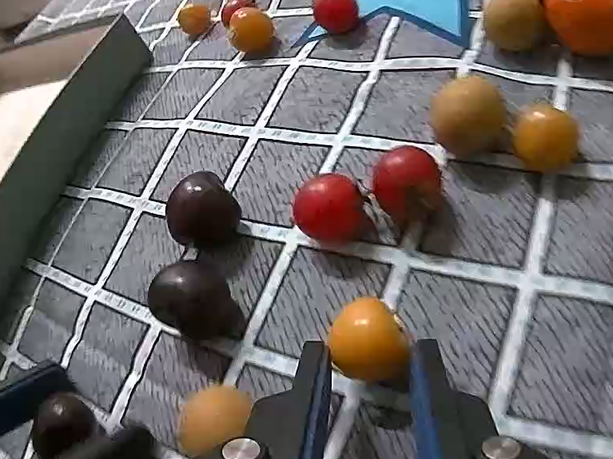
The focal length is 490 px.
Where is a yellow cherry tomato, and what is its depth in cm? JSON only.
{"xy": [369, 340], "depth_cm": 11.9}
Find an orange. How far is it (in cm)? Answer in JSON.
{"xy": [591, 9], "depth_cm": 15.6}
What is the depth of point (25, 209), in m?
0.193
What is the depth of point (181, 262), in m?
0.149
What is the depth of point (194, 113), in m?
0.215
